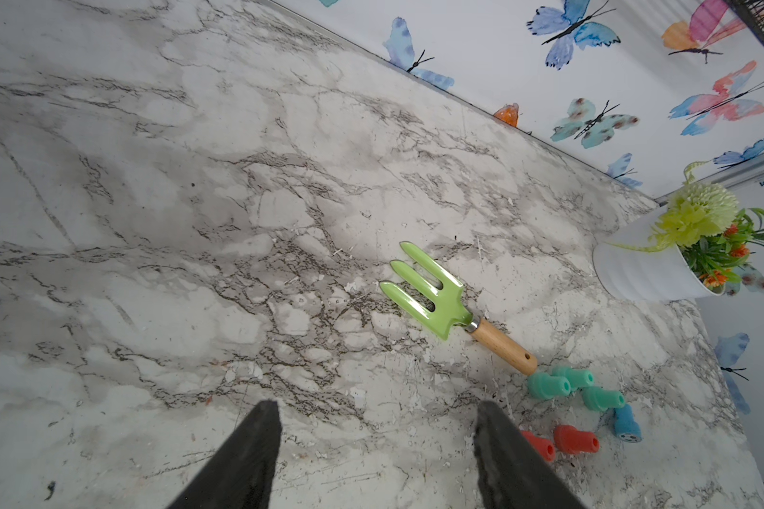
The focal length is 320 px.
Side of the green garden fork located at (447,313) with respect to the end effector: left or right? Right.
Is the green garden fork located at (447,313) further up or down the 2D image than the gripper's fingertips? Up.
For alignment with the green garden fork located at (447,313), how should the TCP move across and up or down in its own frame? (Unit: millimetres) 79 mm to the right; 143 mm down.
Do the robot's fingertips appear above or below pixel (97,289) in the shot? Below.
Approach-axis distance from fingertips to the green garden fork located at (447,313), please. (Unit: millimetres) Approximately 209 mm.
